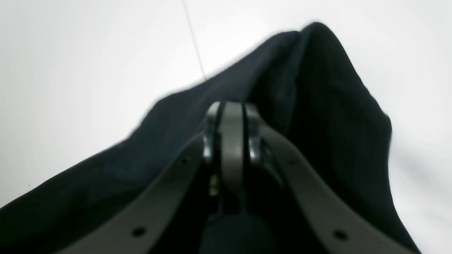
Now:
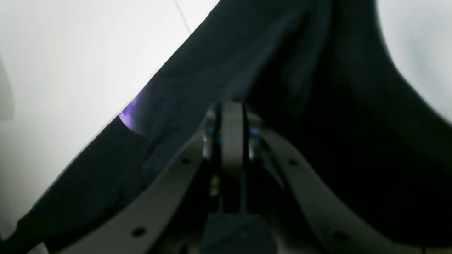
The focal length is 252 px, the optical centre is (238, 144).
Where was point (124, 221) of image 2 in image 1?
on the gripper
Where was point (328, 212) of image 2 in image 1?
on the gripper
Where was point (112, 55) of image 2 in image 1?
[127, 112]
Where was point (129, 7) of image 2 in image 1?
[160, 78]
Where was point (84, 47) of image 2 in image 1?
[94, 93]
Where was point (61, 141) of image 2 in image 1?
[30, 174]
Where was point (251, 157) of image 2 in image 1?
on the gripper
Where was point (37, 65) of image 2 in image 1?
[26, 88]
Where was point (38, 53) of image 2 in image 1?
[32, 77]
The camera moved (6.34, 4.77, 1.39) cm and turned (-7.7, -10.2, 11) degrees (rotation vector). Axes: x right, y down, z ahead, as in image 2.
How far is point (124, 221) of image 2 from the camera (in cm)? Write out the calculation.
Match in image 1: it moves with the camera, so can't triangulate
Depth ~ 6.1 cm
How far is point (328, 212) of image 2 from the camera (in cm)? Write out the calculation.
Match in image 1: it moves with the camera, so can't triangulate
Depth ~ 6.4 cm
